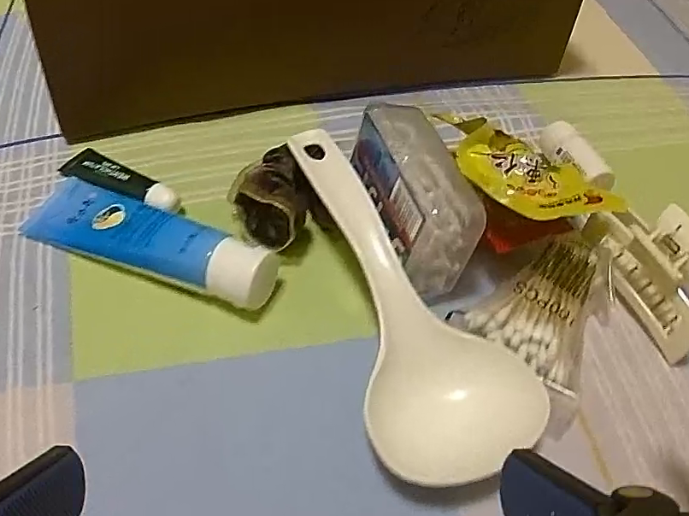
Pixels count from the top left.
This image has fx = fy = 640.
**Which way, left or right, should you tell someone standing in front of the camera and facing it to turn so the blue tube is straight ahead?**
right

**In normalised coordinates running from -1 at the right edge to +1 at the left edge, is the blue tube's horizontal coordinate negative or positive?**
positive

